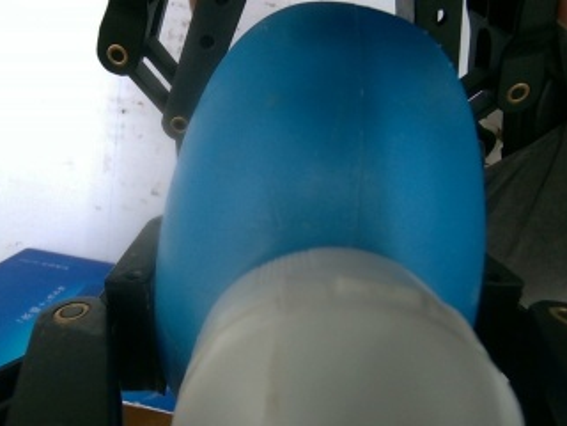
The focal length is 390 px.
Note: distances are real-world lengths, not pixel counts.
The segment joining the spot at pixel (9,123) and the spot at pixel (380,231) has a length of 379 mm.
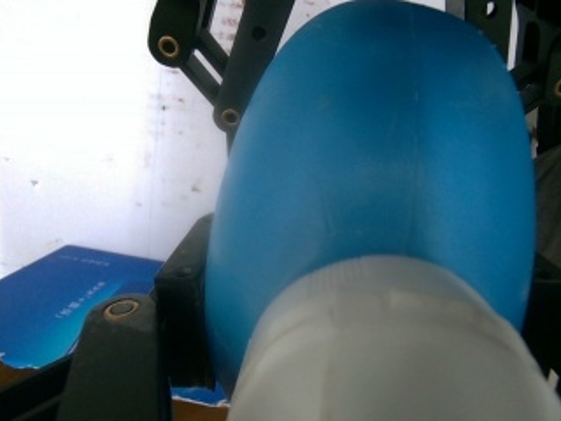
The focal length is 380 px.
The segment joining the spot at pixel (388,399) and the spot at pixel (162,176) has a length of 339 mm.
